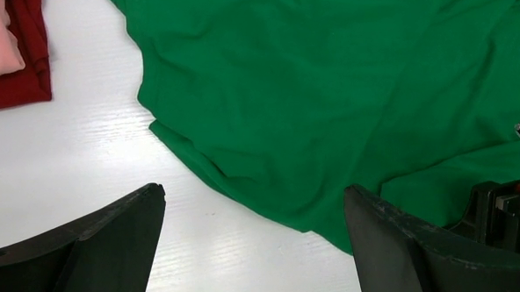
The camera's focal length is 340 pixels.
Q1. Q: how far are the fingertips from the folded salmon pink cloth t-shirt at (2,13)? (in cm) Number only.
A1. 31.4

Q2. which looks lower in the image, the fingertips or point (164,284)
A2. point (164,284)

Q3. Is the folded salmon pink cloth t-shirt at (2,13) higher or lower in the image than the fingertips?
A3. higher

